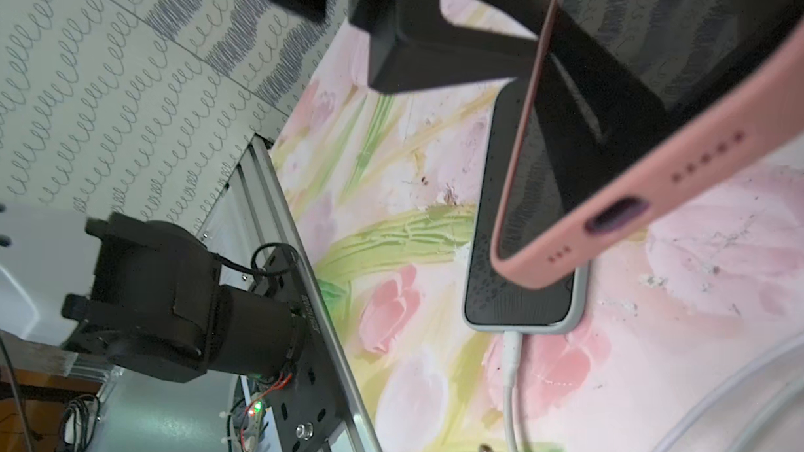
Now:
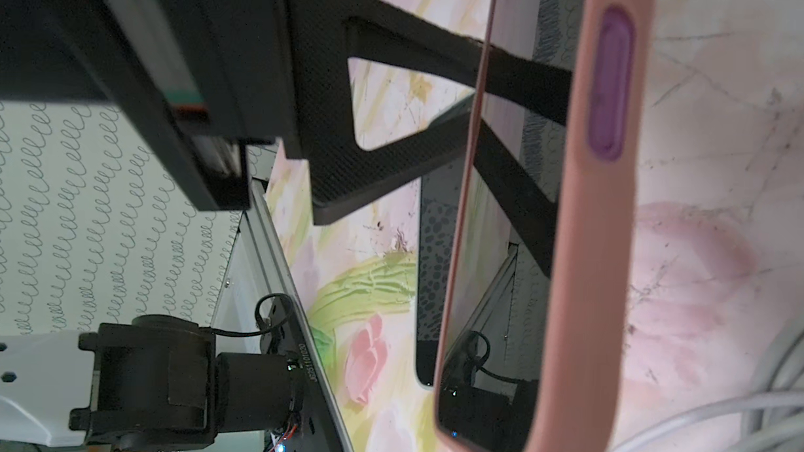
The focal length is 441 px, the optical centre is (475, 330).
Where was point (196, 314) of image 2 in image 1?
hidden
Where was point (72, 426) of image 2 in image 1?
[64, 312]
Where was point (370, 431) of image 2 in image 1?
[387, 380]
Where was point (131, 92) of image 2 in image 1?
moved
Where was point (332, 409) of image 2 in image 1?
[337, 361]
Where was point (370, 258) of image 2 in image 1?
[407, 211]
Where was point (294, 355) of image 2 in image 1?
[296, 304]
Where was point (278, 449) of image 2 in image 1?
[254, 407]
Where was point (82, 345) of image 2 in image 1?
[89, 229]
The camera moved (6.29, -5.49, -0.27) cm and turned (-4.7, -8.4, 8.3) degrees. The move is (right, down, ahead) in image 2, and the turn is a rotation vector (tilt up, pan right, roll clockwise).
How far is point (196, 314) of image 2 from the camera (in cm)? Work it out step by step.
In image 1: hidden, so can't triangulate
Depth by eye ≈ 66.5 cm
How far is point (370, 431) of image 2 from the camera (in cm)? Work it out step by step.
In image 1: (387, 380)
Lens distortion: small
Without the rotation = (387, 380) rotated by (4.7, 8.4, -8.3) degrees = (458, 350)
Disparity in x = 458 - 370 = 88 px
Pixels from centre = 458 - 475 = -17 px
Depth = (focal length × move right - pixels from centre × move ahead) / disparity = (441 × 6.29 - (-17) × (-0.27)) / 88 = (2773.89 - 4.59) / 88 = 2769.3 / 88 = 31.5 cm
